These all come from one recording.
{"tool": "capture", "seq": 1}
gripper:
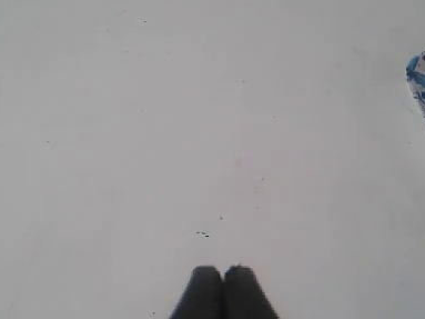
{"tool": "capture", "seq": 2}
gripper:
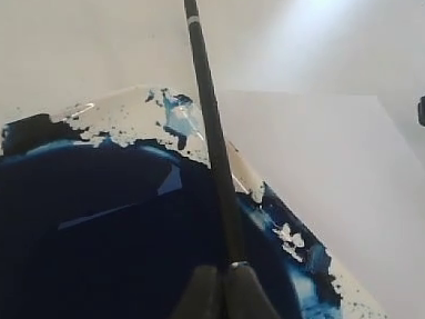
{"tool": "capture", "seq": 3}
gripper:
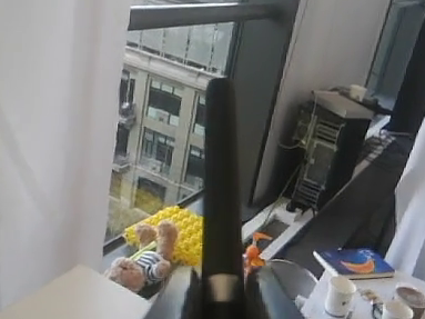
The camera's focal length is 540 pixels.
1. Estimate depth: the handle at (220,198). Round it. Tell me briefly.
Estimated at 12 centimeters.
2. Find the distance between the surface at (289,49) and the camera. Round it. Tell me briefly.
Somewhere near 203 centimeters.
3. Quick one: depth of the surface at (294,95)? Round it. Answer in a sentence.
Its depth is about 219 centimeters.
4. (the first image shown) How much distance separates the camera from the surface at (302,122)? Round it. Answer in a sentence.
It's 38 centimeters away.
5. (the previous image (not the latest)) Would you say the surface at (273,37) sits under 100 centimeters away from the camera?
yes
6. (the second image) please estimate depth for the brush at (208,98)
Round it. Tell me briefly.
Estimated at 39 centimeters.
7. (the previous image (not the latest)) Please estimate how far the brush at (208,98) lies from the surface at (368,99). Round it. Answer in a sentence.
I'd say 20 centimeters.
